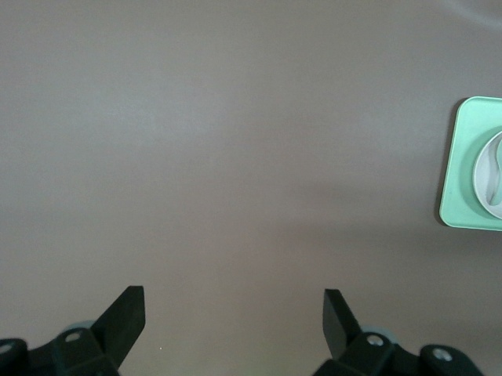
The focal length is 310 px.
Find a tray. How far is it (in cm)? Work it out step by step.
Pixel: (460, 168)
Edges: (470, 98), (470, 228)
Size in the image = 228 − 98 = 130 px
Real size ≈ 26.6 cm
Distance from the camera = focal length × real size ÷ size in the image = 310 × 26.6 ÷ 130 = 63.4 cm
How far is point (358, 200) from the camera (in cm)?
62.8
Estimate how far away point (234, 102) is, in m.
0.600
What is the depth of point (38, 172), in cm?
61.3
